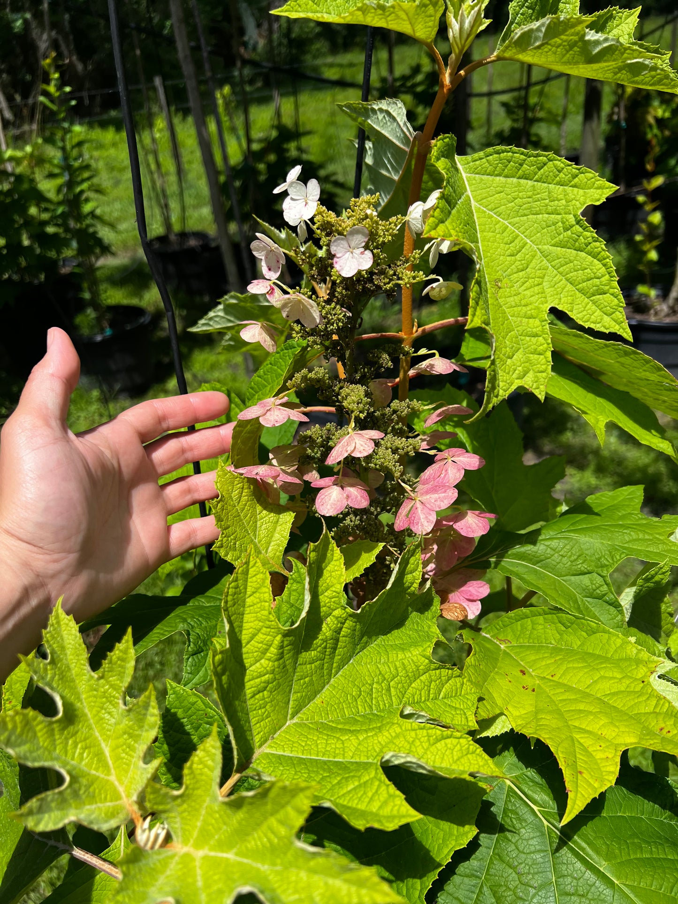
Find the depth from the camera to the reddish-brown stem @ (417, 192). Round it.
It's roughly 25 in from the lens.
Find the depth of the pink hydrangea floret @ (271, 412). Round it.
It's roughly 24 in from the lens.
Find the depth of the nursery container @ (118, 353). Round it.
It's roughly 96 in from the lens.
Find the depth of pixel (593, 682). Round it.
It's roughly 24 in from the lens.
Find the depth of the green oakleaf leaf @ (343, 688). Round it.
It's roughly 22 in from the lens.
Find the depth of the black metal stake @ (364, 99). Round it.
It's roughly 27 in from the lens.
